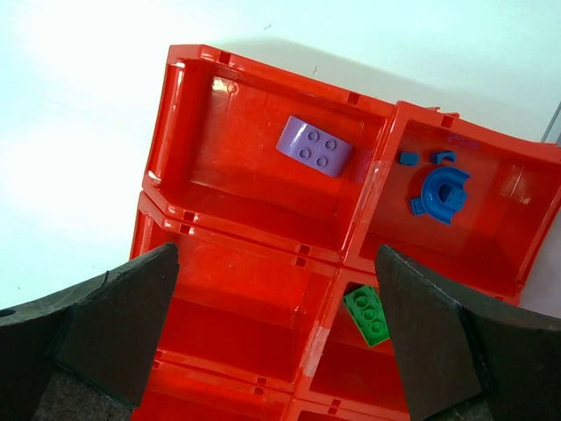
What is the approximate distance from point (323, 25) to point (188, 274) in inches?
10.26

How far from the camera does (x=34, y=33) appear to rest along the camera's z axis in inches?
11.59

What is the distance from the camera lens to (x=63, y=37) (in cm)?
29.4

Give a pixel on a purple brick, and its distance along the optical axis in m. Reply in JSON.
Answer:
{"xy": [313, 146], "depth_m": 0.292}

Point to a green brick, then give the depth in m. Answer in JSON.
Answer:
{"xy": [369, 316], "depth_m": 0.333}

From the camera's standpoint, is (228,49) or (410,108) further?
(228,49)

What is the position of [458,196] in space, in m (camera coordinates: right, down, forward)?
(0.148, -0.011, 0.295)

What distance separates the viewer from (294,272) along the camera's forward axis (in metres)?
0.340

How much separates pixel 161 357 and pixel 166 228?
0.110 metres

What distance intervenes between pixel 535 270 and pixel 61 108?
0.463m

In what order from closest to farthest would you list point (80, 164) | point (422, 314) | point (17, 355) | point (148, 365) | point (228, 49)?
point (17, 355)
point (422, 314)
point (148, 365)
point (228, 49)
point (80, 164)

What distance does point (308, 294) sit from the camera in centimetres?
32.2

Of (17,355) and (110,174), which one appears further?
(110,174)

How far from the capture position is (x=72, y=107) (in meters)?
0.309

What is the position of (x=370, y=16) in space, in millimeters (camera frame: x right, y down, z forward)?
(69, -160, 284)

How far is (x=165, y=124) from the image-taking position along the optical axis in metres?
0.271

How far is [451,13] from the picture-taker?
0.926ft

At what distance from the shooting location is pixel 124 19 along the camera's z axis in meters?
0.290

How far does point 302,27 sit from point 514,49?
18.0 centimetres
